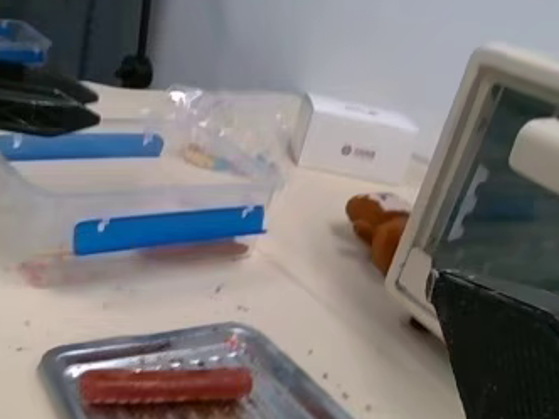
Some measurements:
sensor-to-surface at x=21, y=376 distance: 33.1 centimetres
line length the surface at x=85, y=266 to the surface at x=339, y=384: 18.8 centimetres
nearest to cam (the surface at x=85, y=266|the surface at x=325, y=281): The surface at x=85, y=266
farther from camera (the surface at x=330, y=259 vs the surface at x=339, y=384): The surface at x=330, y=259
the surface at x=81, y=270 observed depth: 44.4 centimetres
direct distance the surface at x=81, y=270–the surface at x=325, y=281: 19.3 centimetres
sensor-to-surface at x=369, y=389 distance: 40.2 centimetres
